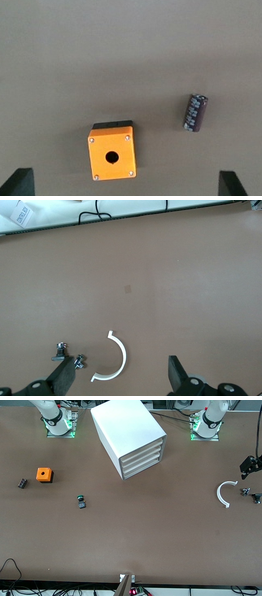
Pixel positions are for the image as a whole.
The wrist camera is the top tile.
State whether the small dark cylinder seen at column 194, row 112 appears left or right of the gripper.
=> right
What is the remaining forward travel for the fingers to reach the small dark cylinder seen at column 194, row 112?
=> 375 millimetres
